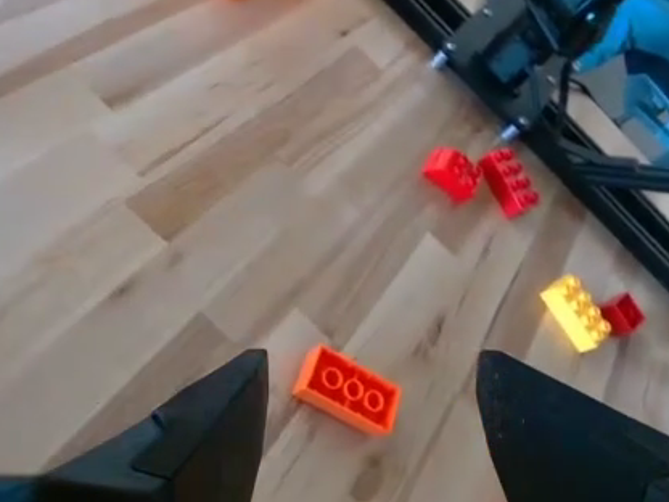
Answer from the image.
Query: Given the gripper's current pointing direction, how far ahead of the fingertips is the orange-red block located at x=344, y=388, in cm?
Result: 18.9
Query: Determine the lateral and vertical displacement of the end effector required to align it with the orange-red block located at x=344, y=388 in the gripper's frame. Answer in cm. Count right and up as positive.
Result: (-0.4, -11.6)
